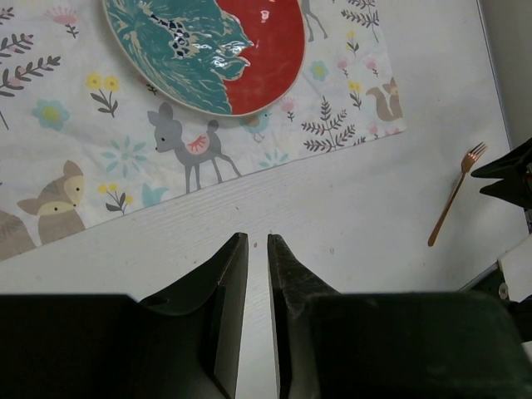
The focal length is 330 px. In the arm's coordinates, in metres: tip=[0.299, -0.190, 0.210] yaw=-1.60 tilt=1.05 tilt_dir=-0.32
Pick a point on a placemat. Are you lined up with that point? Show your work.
Placemat: at (84, 124)
Spot straight below the gripper: (173, 237)
Offset right in the picture ≈ -0.083 m
Offset up in the picture ≈ 0.103 m
Picture right, in the arm's axes = (cos(yaw), sin(yaw)) = (cos(-1.60), sin(-1.60)) = (-0.029, -1.000)
Picture up, in the arm's axes = (-sin(yaw), cos(yaw)) = (1.000, -0.029)
Move = offset right × picture right + offset up × picture up = -0.083 × (-0.029, -1.000) + 0.103 × (1.000, -0.029) = (0.105, 0.080) m
Target = tip + move = (0.299, -0.190) + (0.105, 0.080) = (0.404, -0.110) m
Length of the move = √(0.105² + 0.080²) = 0.132 m
Lined up (within 0.02 m)? 0.132 ≥ 0.02, so no
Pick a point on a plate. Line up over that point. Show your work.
Plate: at (224, 57)
Spot straight below the gripper: (173, 237)
Offset right in the picture ≈ 0.046 m
Offset up in the picture ≈ 0.192 m
Picture right, in the arm's axes = (cos(yaw), sin(yaw)) = (cos(-1.60), sin(-1.60)) = (-0.029, -1.000)
Picture up, in the arm's axes = (-sin(yaw), cos(yaw)) = (1.000, -0.029)
Move = offset right × picture right + offset up × picture up = 0.046 × (-0.029, -1.000) + 0.192 × (1.000, -0.029) = (0.191, -0.052) m
Target = tip + move = (0.299, -0.190) + (0.191, -0.052) = (0.490, -0.242) m
Length of the move = √(0.191² + (-0.052)²) = 0.198 m
Lined up before moving (within 0.02 m)? 0.198 ≥ 0.02, so no
